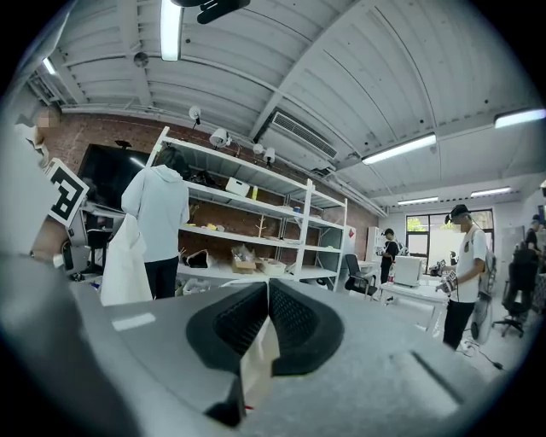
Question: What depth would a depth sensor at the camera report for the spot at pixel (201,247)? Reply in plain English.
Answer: The range from the camera to the spot at pixel (201,247) is 1.7 m.

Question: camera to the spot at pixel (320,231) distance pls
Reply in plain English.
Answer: The spot at pixel (320,231) is at a depth of 2.6 m.

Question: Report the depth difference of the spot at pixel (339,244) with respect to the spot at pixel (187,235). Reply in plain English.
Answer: How much farther the spot at pixel (339,244) is than the spot at pixel (187,235) from the camera: 0.6 m.

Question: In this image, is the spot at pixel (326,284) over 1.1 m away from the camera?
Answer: Yes.

